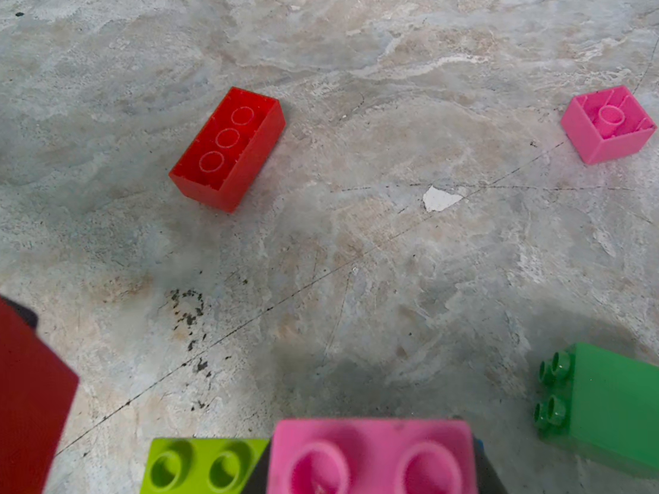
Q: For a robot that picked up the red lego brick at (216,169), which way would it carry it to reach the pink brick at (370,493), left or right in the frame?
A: right
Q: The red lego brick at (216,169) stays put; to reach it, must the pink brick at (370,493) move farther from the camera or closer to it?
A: farther
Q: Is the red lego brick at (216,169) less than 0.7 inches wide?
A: No
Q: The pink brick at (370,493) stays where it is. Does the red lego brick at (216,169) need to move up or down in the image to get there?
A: down
